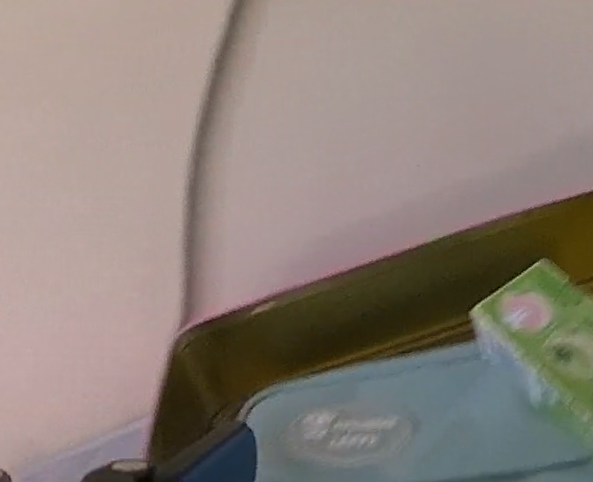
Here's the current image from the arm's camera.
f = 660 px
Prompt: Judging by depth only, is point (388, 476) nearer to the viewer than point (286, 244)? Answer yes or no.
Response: Yes

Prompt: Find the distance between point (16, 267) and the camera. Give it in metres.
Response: 0.350 metres

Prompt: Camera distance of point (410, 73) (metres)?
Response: 0.364 metres

